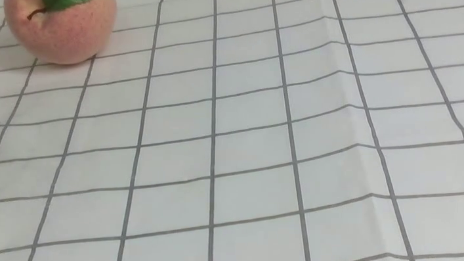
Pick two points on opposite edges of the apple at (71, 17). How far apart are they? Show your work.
Actual size ≈ 7.6 cm
Endpoints: (5, 17), (115, 17)
Size in pixels = 115 - 5 = 110 px
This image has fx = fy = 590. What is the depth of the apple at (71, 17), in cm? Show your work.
Distance from the camera = focal length * actual size / size in pixels = 590 * 7.6 / 110 = 40.8 cm
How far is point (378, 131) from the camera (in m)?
0.336
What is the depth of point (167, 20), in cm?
48.2
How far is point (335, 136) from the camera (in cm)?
33.9
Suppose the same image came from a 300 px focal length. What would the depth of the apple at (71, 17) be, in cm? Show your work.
Distance from the camera = focal length * actual size / size in pixels = 300 * 7.6 / 110 = 20.7 cm
